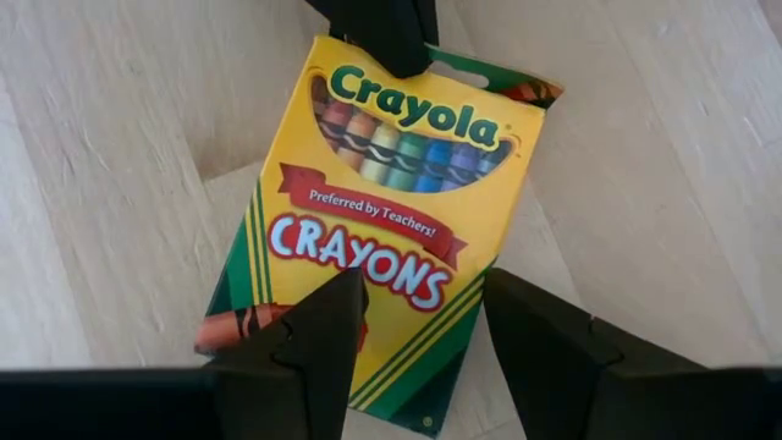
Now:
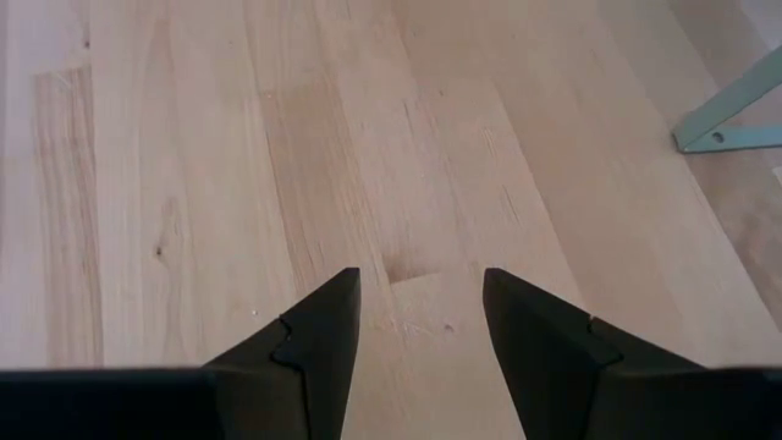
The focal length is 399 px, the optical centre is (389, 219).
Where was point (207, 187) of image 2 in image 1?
out of view
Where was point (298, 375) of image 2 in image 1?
on the gripper
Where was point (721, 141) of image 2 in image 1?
out of view
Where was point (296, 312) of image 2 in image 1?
on the gripper
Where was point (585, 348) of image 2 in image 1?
on the gripper
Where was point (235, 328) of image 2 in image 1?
out of view
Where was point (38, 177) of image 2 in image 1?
out of view
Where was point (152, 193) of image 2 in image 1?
out of view
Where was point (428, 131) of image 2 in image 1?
out of view
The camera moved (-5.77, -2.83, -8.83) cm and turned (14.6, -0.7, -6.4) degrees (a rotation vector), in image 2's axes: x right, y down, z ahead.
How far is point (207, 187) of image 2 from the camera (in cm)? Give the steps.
In image 1: out of view, so can't triangulate
Depth by eye ≈ 21.5 cm
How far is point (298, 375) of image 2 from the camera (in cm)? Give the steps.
In image 1: it moves with the camera, so can't triangulate
Depth by eye ≈ 5.6 cm
